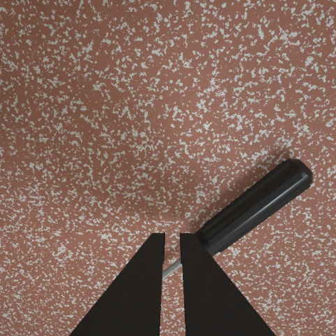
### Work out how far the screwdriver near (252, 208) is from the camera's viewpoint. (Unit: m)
~0.124 metres

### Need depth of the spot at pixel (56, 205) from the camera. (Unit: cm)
~14.8 centimetres

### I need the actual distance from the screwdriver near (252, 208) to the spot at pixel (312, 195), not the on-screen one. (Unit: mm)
~42 millimetres

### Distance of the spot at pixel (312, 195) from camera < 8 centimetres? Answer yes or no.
no

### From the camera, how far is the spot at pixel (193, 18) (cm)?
~11.3 centimetres

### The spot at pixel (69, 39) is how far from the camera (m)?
~0.118 metres

